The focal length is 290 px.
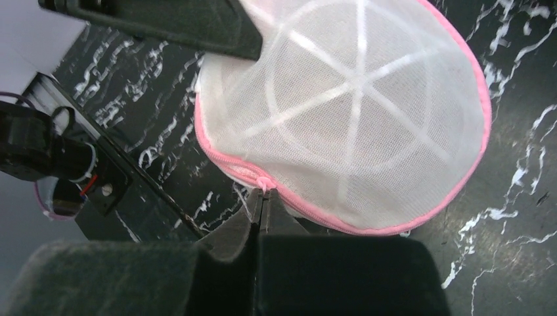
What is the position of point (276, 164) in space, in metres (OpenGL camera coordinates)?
(-0.001, -0.002, -0.141)

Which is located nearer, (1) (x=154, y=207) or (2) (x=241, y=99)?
(2) (x=241, y=99)

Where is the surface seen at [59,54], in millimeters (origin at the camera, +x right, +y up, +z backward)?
(-470, 228, -602)

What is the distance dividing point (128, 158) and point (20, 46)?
37.3 centimetres

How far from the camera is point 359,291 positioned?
0.030 meters

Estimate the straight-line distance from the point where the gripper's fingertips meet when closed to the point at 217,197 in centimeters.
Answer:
22.6

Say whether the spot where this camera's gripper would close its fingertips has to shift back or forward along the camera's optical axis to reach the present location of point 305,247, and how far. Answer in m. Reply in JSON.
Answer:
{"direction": "back", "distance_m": 0.116}

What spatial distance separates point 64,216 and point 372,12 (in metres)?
0.533

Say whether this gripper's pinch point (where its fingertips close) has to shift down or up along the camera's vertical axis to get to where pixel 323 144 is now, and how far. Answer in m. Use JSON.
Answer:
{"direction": "up", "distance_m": 0.025}

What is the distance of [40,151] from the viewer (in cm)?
35.7

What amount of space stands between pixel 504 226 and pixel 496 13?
8.64 inches

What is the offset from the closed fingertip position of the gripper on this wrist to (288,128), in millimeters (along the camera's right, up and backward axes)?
(12, 33, 11)

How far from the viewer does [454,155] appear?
0.137m

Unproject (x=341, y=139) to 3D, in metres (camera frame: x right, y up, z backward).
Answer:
(0.030, 0.010, -0.136)

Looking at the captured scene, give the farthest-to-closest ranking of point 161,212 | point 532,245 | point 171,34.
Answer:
point 161,212 > point 532,245 > point 171,34

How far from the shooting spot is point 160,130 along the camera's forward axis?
0.431 metres

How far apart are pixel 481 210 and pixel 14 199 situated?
2.391ft

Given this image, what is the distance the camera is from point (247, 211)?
106 mm

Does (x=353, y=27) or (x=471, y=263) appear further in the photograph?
(x=471, y=263)

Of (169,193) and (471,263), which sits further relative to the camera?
(169,193)

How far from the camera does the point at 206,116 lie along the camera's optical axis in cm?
14.9

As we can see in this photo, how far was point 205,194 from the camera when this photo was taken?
369 mm

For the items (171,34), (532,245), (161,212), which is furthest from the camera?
(161,212)

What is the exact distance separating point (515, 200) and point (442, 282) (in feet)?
0.316

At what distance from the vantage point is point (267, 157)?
0.141 metres

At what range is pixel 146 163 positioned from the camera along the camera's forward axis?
0.422 meters

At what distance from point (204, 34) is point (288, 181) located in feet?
0.260
